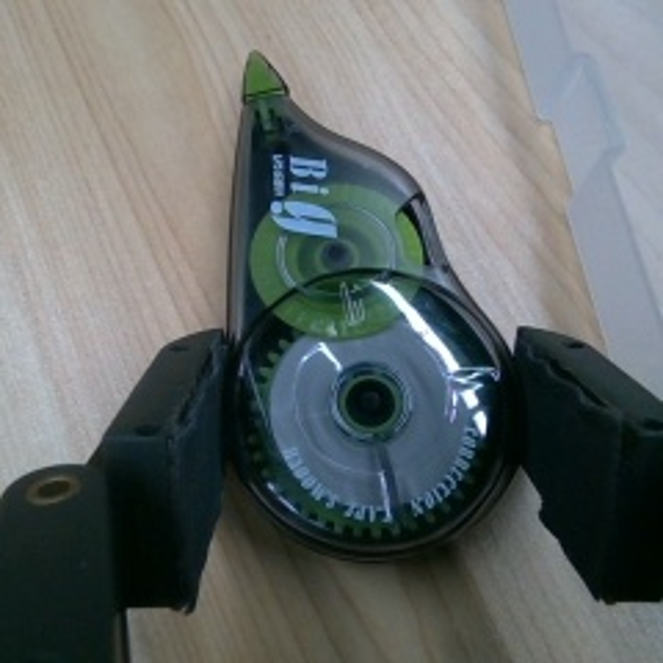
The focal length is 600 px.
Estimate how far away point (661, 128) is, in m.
0.134
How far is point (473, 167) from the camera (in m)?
0.129
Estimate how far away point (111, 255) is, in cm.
12.0
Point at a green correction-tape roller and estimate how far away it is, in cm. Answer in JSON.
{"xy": [374, 451], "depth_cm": 8.2}
